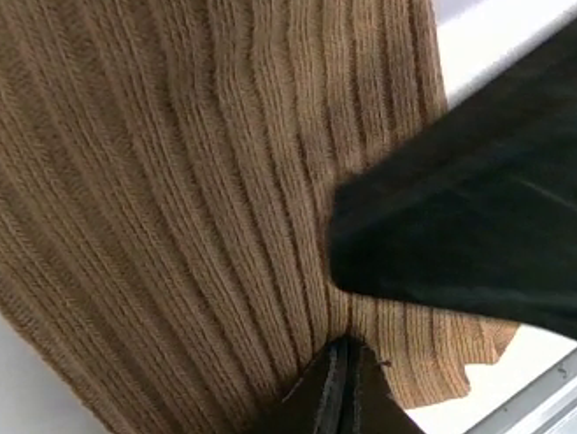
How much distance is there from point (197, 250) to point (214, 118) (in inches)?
0.83

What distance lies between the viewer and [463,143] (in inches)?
3.01

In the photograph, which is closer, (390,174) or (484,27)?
(390,174)

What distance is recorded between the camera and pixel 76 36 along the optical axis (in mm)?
94

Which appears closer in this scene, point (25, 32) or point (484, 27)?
point (25, 32)

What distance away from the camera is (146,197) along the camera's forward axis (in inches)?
4.18

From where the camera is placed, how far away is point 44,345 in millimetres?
107

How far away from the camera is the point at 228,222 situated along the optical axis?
11.4 centimetres

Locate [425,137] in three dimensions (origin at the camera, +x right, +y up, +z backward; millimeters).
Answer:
(17, 10, -84)

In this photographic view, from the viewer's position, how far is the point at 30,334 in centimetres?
10.6

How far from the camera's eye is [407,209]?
0.265ft

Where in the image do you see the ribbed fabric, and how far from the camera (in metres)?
(155, 115), 0.103 metres

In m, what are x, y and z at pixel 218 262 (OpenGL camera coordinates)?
(-0.011, -0.008, -0.115)

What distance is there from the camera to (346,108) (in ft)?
0.39

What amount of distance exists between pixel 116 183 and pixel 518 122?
0.193 ft

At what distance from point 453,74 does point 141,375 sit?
0.285 feet

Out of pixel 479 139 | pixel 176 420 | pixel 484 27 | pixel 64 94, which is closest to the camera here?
pixel 479 139
